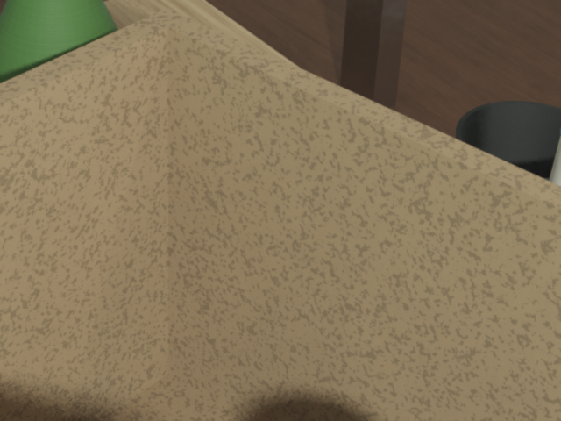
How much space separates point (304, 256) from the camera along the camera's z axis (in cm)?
62.8

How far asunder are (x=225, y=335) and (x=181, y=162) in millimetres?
99

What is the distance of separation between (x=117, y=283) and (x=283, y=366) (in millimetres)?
94

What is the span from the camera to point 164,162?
66.5 cm

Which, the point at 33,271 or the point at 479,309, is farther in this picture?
the point at 33,271

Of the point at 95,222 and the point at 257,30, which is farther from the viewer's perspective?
the point at 257,30

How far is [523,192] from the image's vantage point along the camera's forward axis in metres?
0.524

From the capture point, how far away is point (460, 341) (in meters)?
0.583

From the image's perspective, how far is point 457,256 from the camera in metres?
0.563

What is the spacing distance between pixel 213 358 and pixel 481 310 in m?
0.194

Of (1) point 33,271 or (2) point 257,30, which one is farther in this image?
(2) point 257,30

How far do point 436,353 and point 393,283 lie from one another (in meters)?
0.037

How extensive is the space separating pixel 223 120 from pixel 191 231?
0.252ft

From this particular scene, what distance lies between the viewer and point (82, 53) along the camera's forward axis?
1.966 ft

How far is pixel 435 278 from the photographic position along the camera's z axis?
577mm

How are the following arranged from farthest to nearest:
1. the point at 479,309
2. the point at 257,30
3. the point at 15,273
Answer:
the point at 257,30
the point at 15,273
the point at 479,309

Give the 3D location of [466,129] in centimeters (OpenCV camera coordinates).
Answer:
(11.2, -4.9, 80.0)

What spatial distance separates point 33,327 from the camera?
63.8 cm

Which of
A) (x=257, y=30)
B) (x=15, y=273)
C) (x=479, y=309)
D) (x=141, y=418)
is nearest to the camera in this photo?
(x=479, y=309)

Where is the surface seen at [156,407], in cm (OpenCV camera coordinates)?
(-6.8, 10.7, 72.6)

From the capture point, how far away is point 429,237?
1.867 feet

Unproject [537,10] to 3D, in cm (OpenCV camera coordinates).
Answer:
(51.0, -39.7, 264.1)

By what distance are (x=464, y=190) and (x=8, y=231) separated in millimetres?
204
